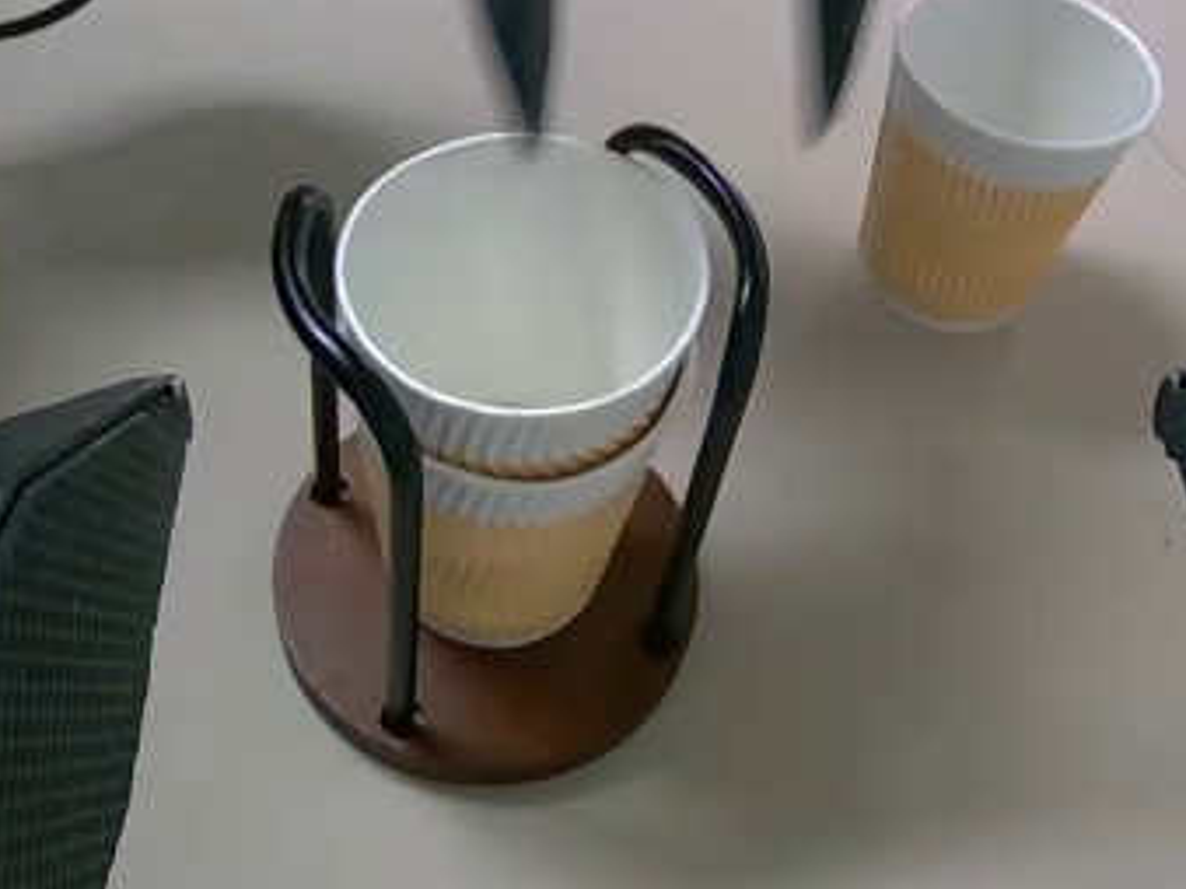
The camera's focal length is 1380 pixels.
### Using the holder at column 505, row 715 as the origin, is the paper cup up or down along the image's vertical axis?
up

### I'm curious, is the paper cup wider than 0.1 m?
no

